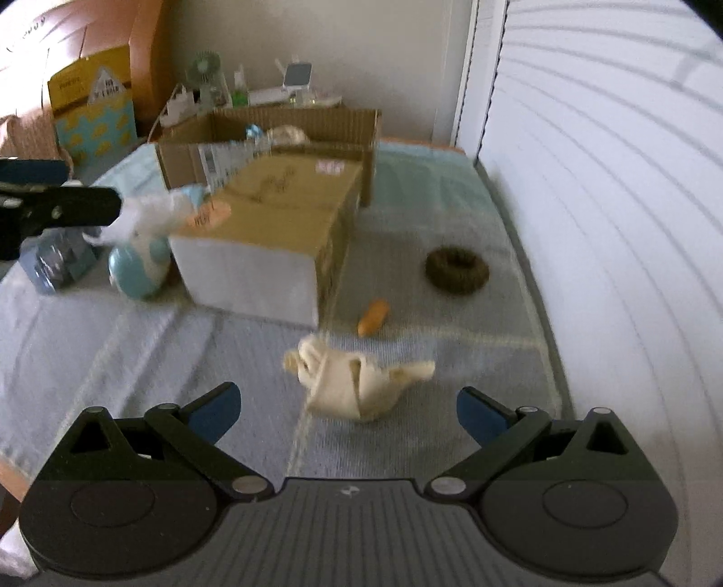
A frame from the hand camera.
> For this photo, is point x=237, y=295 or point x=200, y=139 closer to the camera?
point x=237, y=295
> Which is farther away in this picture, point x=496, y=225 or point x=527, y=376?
point x=496, y=225
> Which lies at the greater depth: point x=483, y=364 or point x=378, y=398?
point x=483, y=364
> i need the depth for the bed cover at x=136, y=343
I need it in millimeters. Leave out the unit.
196
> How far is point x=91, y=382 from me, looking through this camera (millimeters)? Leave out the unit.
173
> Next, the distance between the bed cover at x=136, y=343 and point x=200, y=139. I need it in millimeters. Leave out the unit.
288
